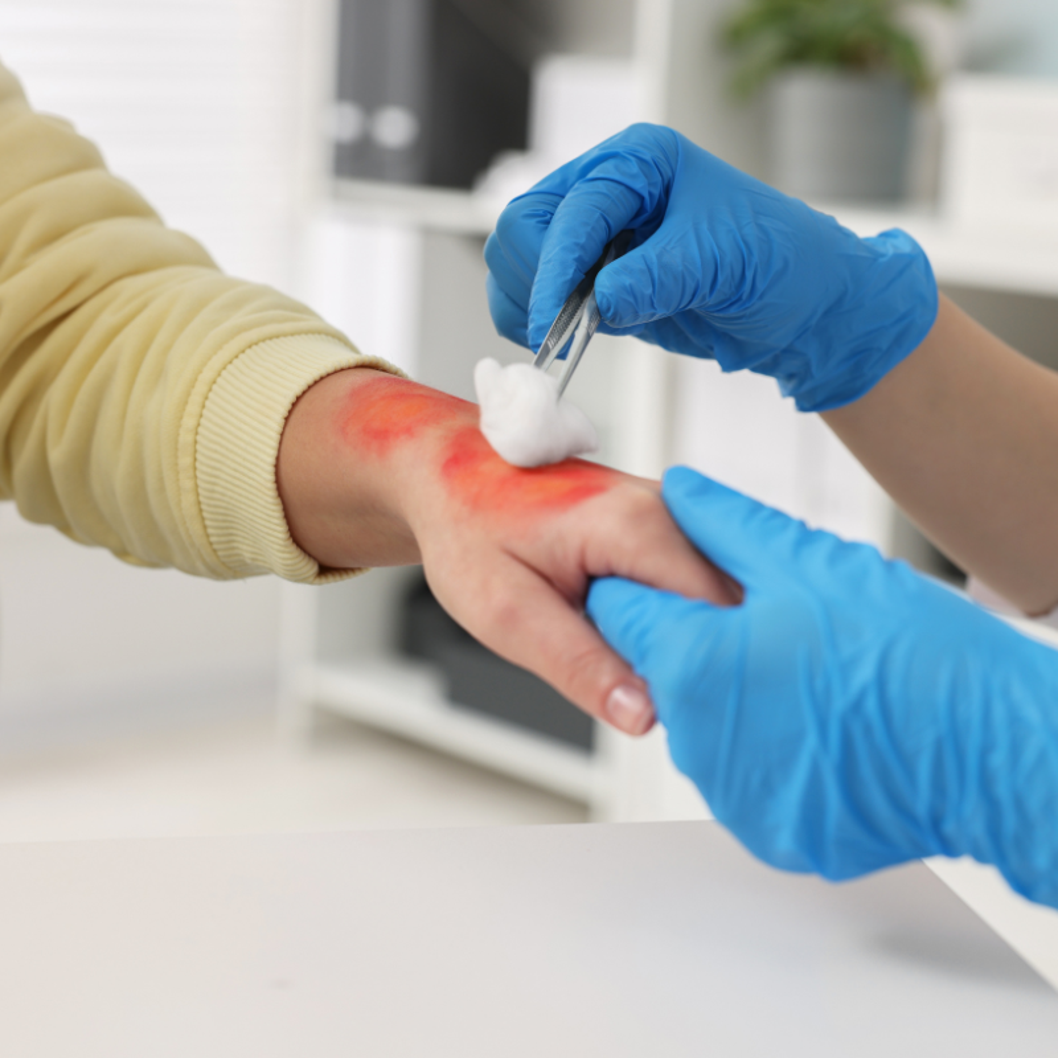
Camera distance of the blue nitrile glove at (712, 267) in centimetres? Just the number.
74.9
How far off is the ribbed cuff of sleeve at (257, 454) from whoever took this picture in centimetres? Just the number.
74.8
Can you see whether the spot at (546, 890) or the glove cuff at (870, 329) is farther from the camera?
glove cuff at (870, 329)
which of the spot at (255, 874) and the spot at (193, 324) does the camera see from farther away
spot at (193, 324)
Judging from the image, how far is the blue nitrile glove at (712, 267) from the spot at (255, 874) in centimetres? Just the number.
28.4
How far from the camera would you say the metal tweezers is in centimetres? Just the number.
71.3
The ribbed cuff of sleeve at (257, 454) and the glove cuff at (870, 329): distance in centimetres? Just the number.
26.0
